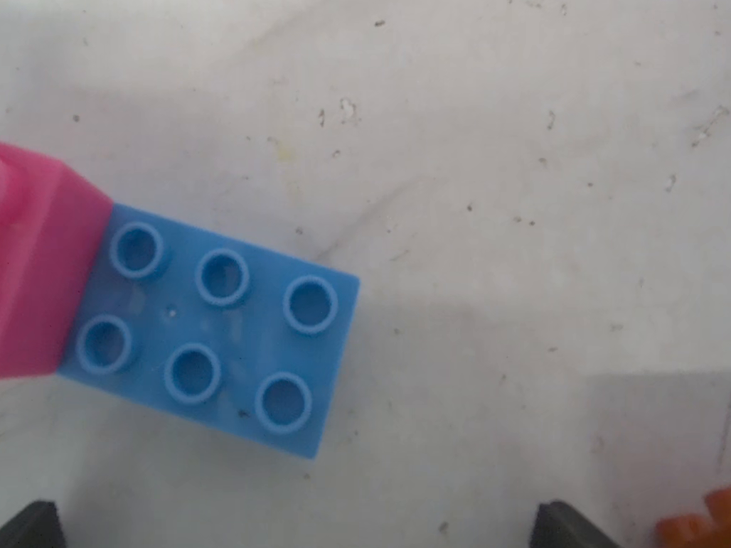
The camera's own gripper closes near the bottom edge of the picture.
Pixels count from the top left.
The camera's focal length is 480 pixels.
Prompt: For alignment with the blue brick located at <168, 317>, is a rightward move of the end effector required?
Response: no

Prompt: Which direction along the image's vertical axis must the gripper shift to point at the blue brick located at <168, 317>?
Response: up

